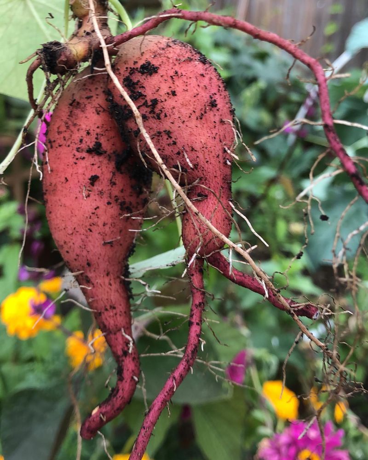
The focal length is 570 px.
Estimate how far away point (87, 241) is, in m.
0.33
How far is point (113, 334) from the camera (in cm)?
32.9
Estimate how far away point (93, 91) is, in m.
0.33
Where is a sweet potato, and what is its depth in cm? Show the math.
Pixel: (189, 158)
Edge pixels: (140, 457), (169, 39)
Size in pixels = √((169 - 140)² + (457 - 39)²) = 419 px
Real size ≈ 23.0 cm
Distance = focal length × real size / size in pixels = 570 × 23.0 / 419 = 31.3 cm
